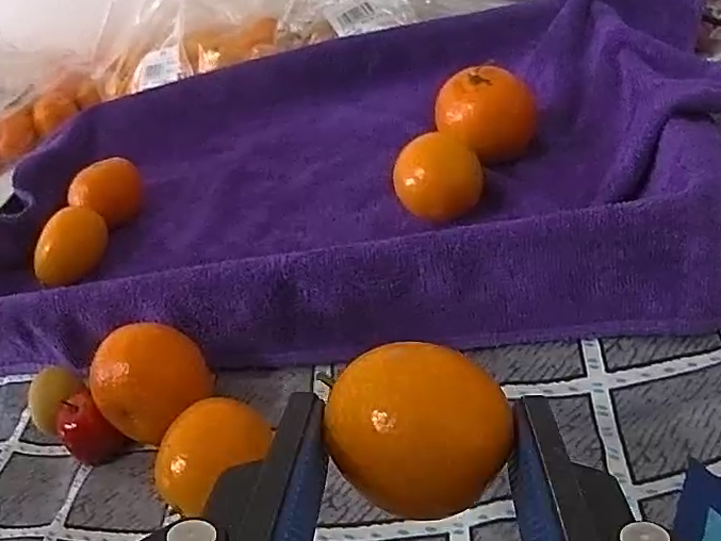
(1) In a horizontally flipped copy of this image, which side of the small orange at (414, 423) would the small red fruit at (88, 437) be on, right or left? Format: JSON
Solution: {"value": "right"}
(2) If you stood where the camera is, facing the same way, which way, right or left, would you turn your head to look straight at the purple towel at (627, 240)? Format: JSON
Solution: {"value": "right"}
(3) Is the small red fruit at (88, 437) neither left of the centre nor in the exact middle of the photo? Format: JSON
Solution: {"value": "no"}
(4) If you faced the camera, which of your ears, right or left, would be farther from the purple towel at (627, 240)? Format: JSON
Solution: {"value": "right"}
